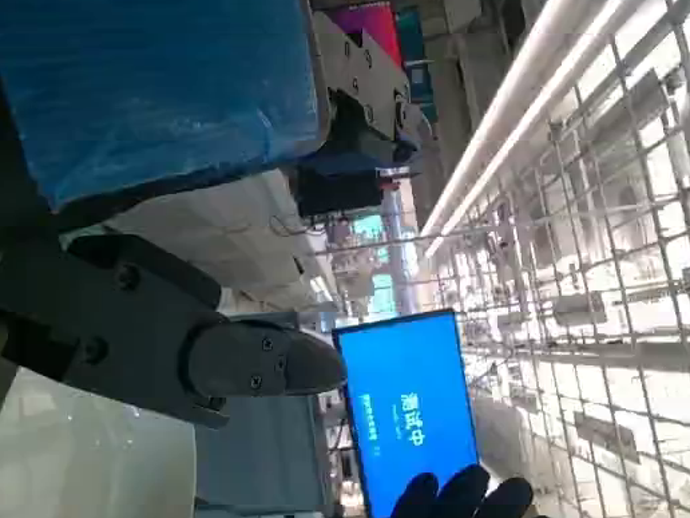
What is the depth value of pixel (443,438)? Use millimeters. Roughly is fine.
1410 millimeters
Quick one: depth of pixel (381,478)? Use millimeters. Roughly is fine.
1403 millimeters
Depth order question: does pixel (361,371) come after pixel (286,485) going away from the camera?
Yes
